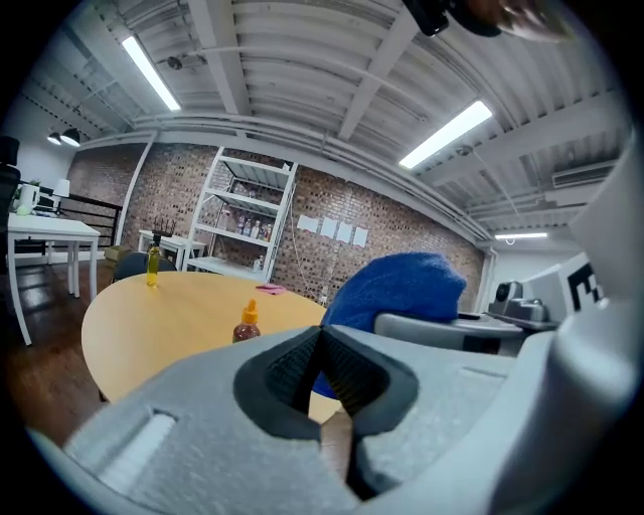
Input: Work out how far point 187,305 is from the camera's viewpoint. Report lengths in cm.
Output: 42.2
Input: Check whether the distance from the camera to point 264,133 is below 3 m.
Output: Yes.
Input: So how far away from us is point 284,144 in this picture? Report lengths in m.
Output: 2.139
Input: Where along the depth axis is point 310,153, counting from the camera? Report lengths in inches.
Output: 88.1
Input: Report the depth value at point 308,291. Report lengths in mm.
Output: 2352
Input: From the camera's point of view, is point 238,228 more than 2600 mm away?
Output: No.
